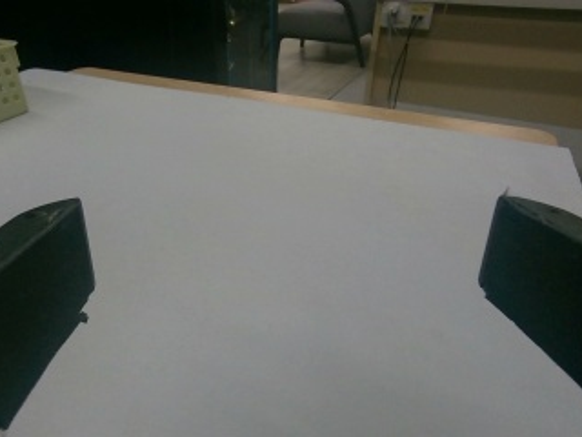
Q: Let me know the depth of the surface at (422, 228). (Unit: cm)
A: 30.4
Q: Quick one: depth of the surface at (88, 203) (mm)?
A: 318
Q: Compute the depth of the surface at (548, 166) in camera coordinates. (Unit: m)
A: 0.392
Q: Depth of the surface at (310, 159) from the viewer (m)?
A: 0.394
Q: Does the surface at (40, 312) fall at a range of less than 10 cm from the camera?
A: yes
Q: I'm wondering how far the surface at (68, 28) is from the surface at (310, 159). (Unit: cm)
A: 105.7
